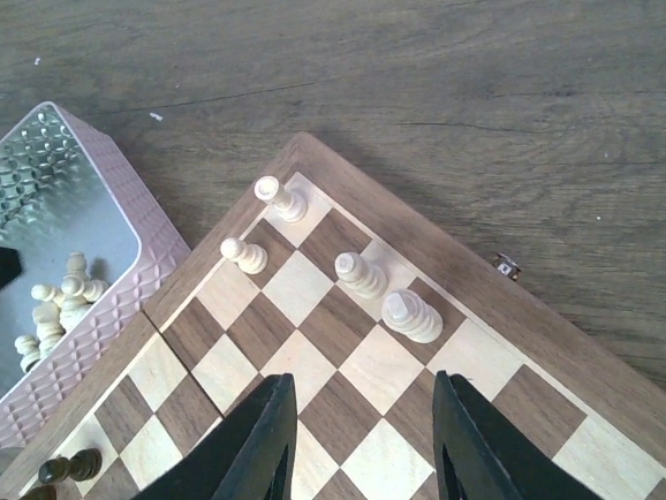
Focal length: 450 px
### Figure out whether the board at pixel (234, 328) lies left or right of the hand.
Left.

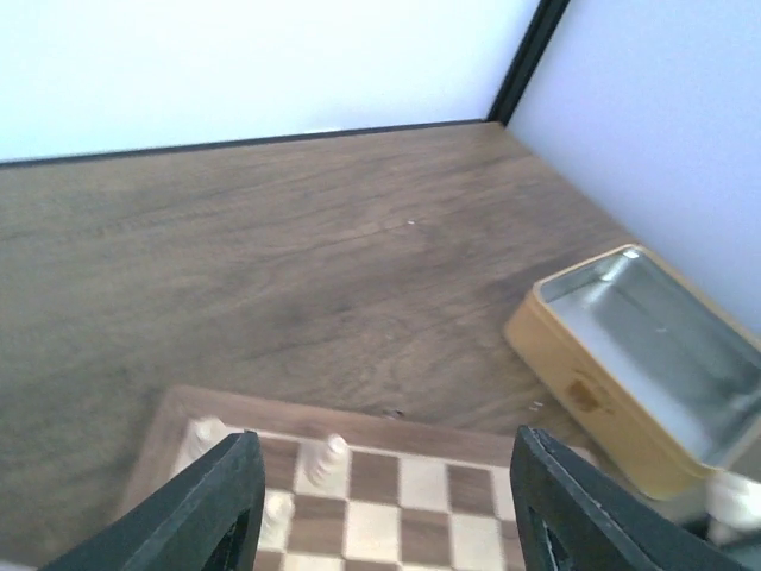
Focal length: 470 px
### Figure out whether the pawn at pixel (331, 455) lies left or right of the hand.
Left.

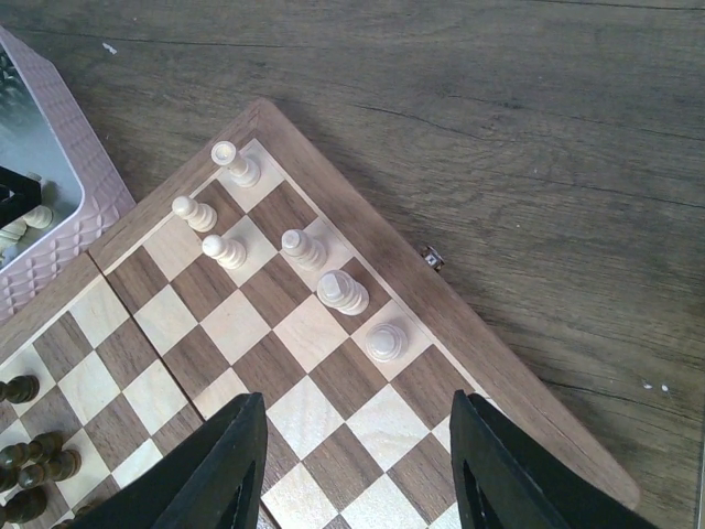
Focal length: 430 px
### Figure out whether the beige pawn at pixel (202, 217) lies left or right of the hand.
Left.

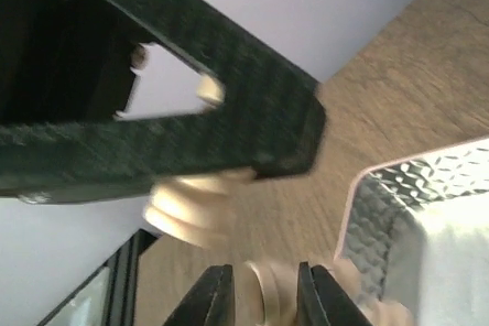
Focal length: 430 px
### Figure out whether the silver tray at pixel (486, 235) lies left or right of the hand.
Right.

